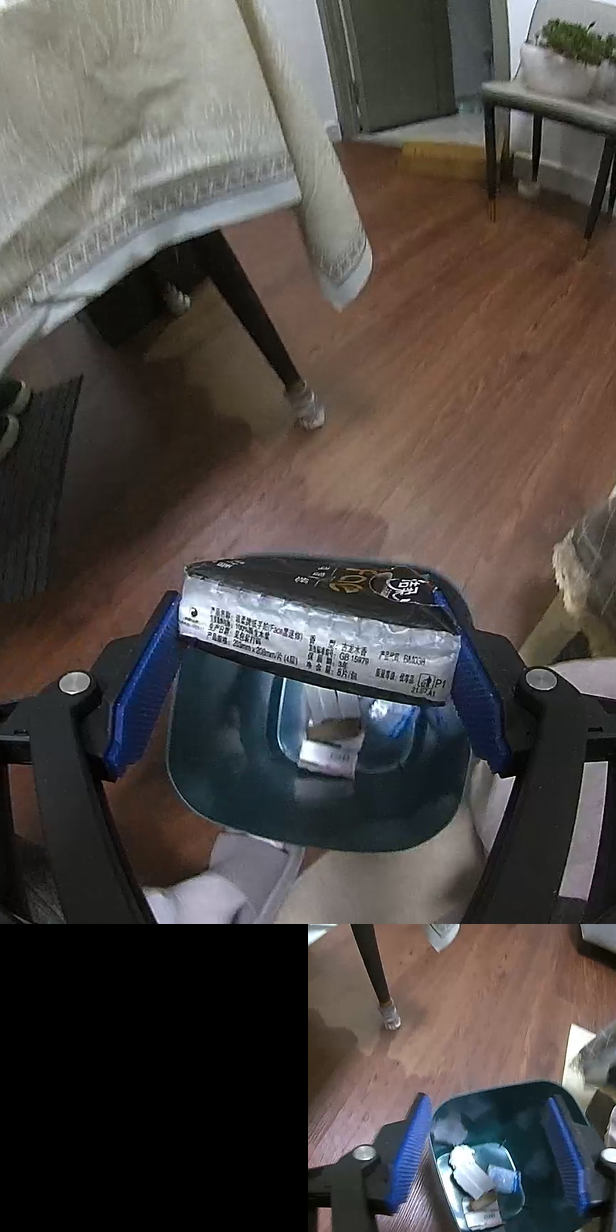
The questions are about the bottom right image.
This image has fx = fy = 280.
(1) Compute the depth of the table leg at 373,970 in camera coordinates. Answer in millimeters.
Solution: Depth: 547 millimeters.
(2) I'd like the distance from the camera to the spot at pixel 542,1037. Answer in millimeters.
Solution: Roughly 816 millimeters.
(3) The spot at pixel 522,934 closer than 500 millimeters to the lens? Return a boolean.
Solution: false
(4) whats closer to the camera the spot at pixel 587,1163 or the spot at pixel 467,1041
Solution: The spot at pixel 587,1163 is closer.
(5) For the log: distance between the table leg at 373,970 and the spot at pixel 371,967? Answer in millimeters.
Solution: Close to 10 millimeters.
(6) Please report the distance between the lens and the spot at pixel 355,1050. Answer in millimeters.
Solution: Around 690 millimeters.
